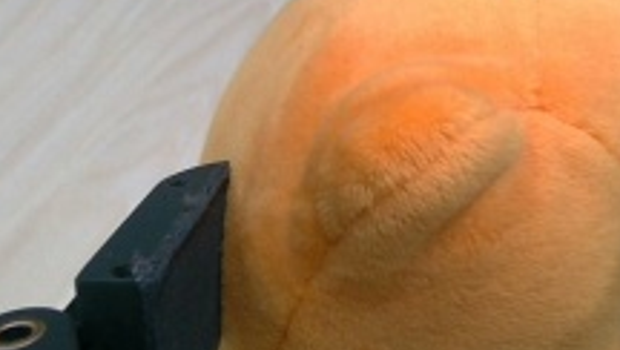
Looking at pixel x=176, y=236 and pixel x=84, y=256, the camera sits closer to pixel x=176, y=236.
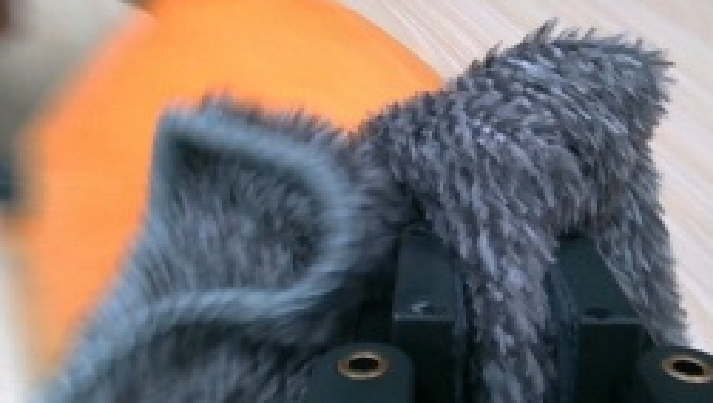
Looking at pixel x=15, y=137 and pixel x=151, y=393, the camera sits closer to pixel x=151, y=393.
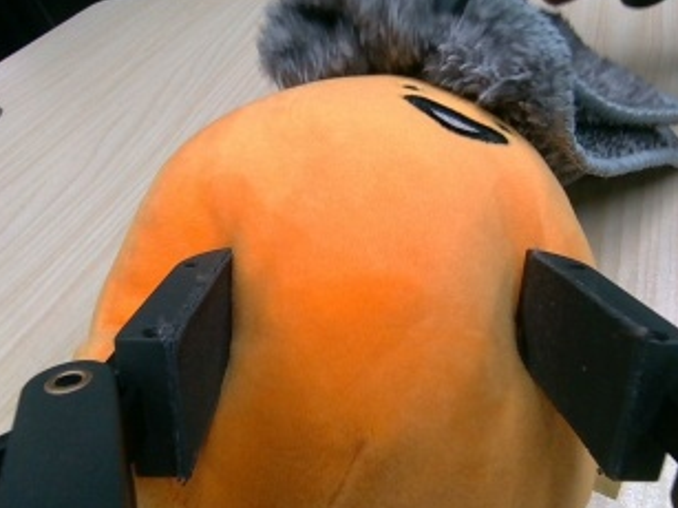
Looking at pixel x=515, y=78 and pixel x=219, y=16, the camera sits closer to pixel x=515, y=78.
